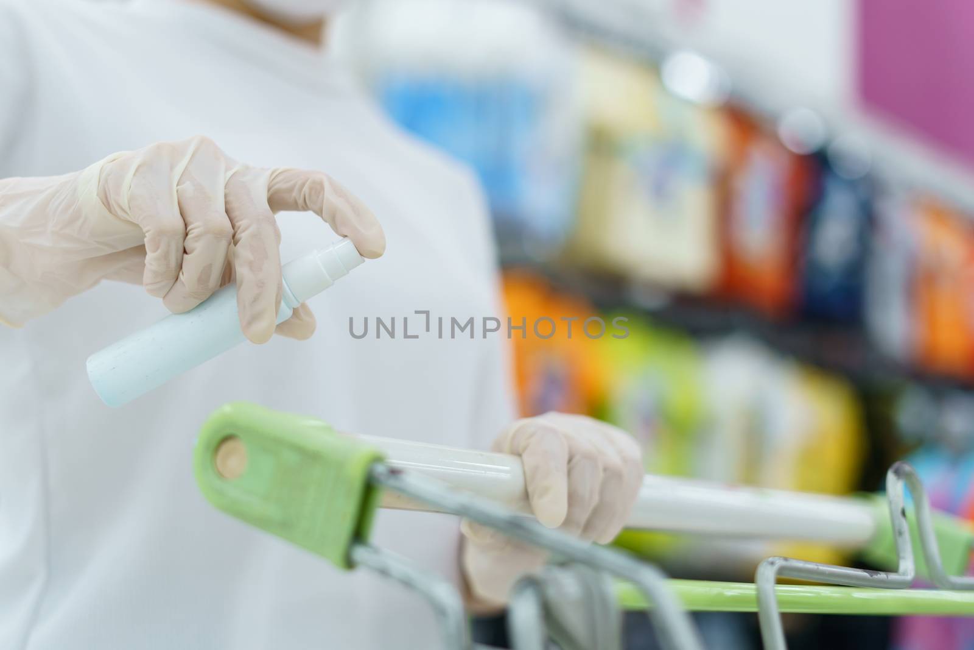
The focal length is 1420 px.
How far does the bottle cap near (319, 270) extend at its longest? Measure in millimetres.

39

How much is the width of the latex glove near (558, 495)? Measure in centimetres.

8.0

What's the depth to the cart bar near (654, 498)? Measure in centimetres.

76.3

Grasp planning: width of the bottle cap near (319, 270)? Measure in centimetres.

1.8

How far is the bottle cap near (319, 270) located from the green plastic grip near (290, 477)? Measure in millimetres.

132

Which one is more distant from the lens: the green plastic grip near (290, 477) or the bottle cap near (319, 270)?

bottle cap

